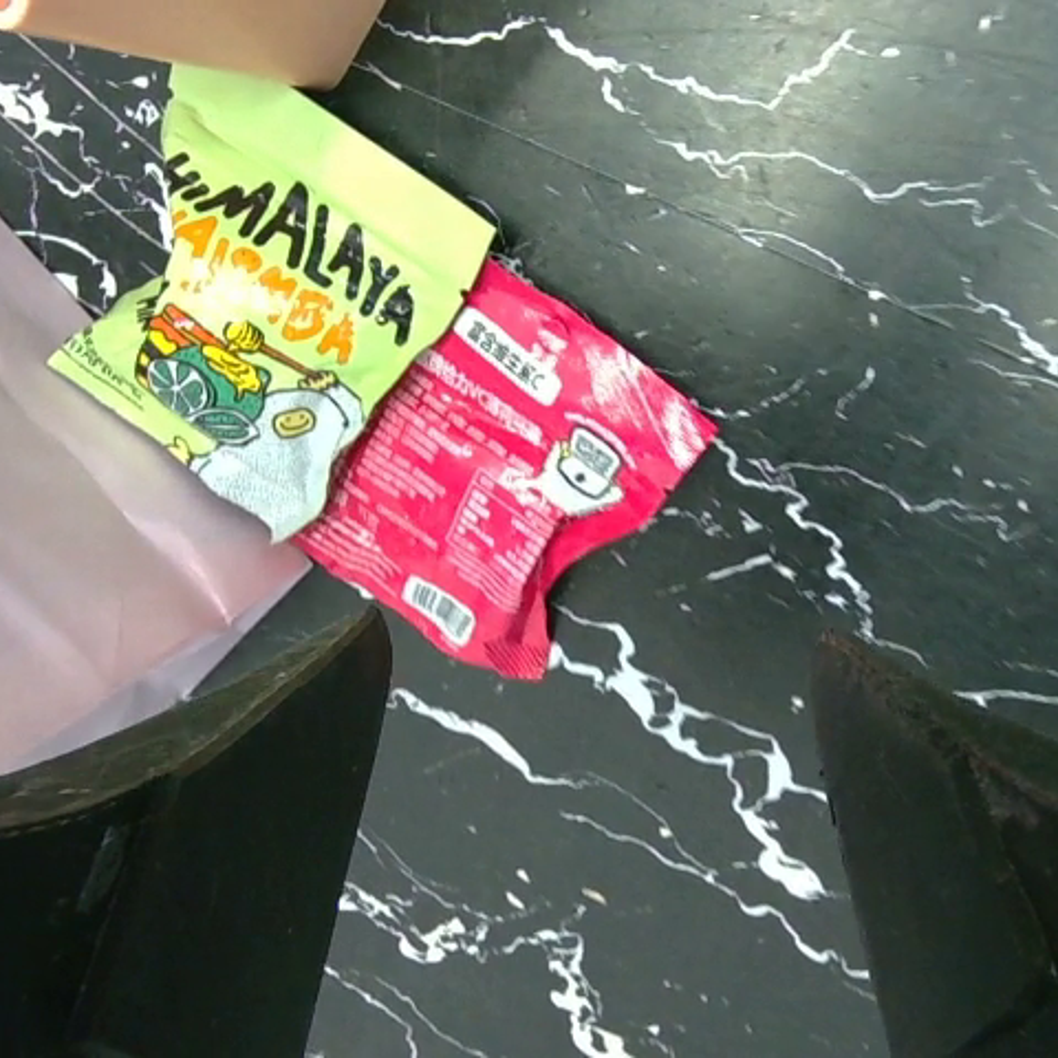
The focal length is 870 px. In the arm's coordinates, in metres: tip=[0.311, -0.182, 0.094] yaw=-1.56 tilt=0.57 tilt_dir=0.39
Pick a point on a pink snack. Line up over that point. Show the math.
Pink snack: at (494, 492)
Where the gripper would land: (672, 509)
Gap right in the picture ≈ -0.043 m
Gap up in the picture ≈ 0.005 m
Picture right, in the arm's axes = (cos(yaw), sin(yaw)) = (cos(-1.56), sin(-1.56)) = (0.011, -1.000)
Picture up, in the arm's axes = (-sin(yaw), cos(yaw)) = (1.000, 0.011)
Move = gap right * picture right + gap up * picture up = -0.043 * (0.011, -1.000) + 0.005 * (1.000, 0.011) = (0.005, 0.043) m
Goal = tip + move = (0.311, -0.182) + (0.005, 0.043) = (0.316, -0.139) m
Distance to move = sqrt(0.005^2 + 0.043^2) = 0.043 m
Lined up before moving (within 0.02 m)? 0.043 >= 0.02, so no
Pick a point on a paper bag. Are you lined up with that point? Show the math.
Paper bag: at (27, 554)
Where the gripper would land: (672, 509)
Gap right in the picture ≈ -0.132 m
Gap up in the picture ≈ 0.000 m
Picture right, in the arm's axes = (cos(yaw), sin(yaw)) = (cos(-1.56), sin(-1.56)) = (0.011, -1.000)
Picture up, in the arm's axes = (-sin(yaw), cos(yaw)) = (1.000, 0.011)
Move = gap right * picture right + gap up * picture up = -0.132 * (0.011, -1.000) + 0.000 * (1.000, 0.011) = (-0.001, 0.132) m
Goal = tip + move = (0.311, -0.182) + (-0.001, 0.132) = (0.310, -0.050) m
Distance to move = sqrt((-0.001)^2 + 0.132^2) = 0.132 m
Lined up (within 0.02 m)? 0.132 >= 0.02, so no
